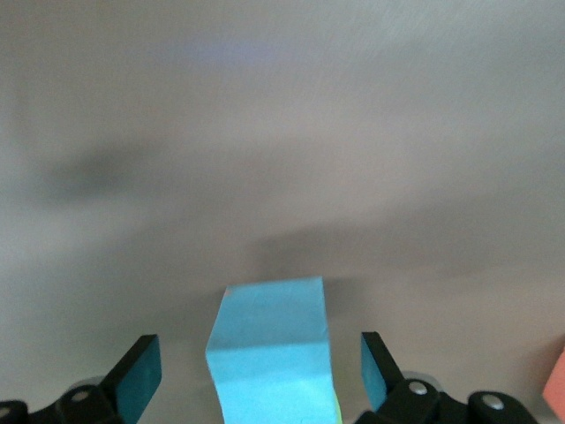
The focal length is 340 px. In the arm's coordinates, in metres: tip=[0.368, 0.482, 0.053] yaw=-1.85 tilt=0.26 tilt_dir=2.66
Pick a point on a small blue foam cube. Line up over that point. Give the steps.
Small blue foam cube: pixel (273, 349)
Spot straight below the gripper: (262, 337)
Offset right in the image ≈ 0.006 m
Offset up in the image ≈ 0.009 m (as if seen from straight overhead; perspective puts the point's pixel below the landing spot)
Image right, in the arm's axes = (cos(yaw), sin(yaw)) = (cos(-1.85), sin(-1.85)) = (-0.276, -0.961)
Image up, in the arm's axes = (-sin(yaw), cos(yaw)) = (0.961, -0.276)
Move = offset right × image right + offset up × image up = 0.006 × (-0.276, -0.961) + 0.009 × (0.961, -0.276) = (0.007, -0.008) m
Goal = tip + move = (0.368, 0.482) + (0.007, -0.008) = (0.375, 0.474) m
Length of the move = √(0.007² + (-0.008)²) = 0.011 m
Lined up before the move (within 0.02 m)? 0.011 < 0.02, so yes
